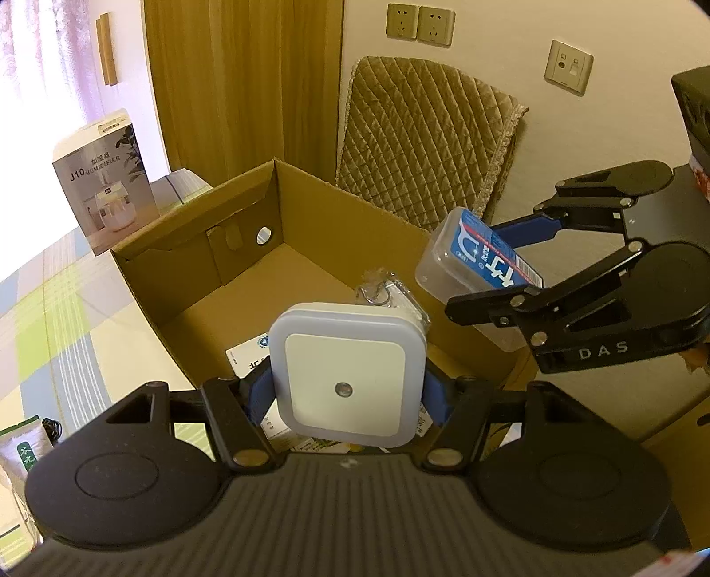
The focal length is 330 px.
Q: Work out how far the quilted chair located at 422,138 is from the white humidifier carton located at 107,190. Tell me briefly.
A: ~610mm
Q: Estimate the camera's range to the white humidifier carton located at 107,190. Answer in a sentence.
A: The camera is 375mm from the white humidifier carton located at 107,190.
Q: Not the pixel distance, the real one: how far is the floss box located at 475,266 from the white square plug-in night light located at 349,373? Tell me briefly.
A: Estimated: 88mm.
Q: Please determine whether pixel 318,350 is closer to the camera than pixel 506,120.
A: yep
